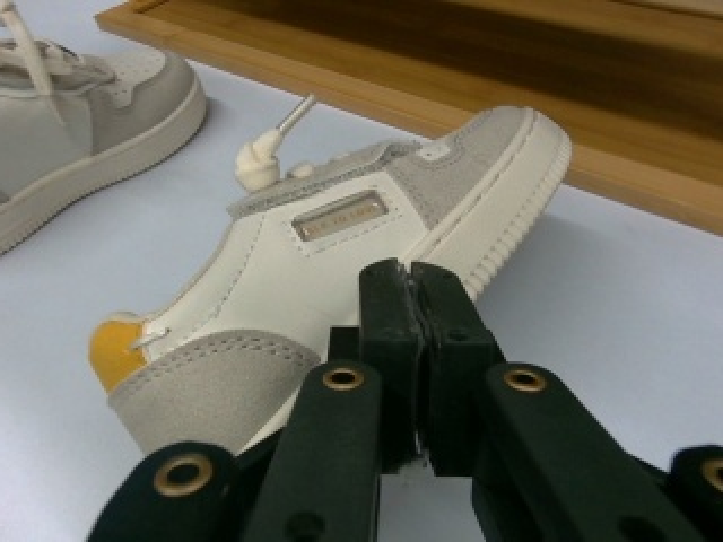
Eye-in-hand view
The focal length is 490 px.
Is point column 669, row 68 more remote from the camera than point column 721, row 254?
yes
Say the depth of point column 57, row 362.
~18.1 centimeters
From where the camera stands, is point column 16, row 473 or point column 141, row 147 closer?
point column 16, row 473
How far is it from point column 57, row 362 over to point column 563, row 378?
~18.3 centimeters
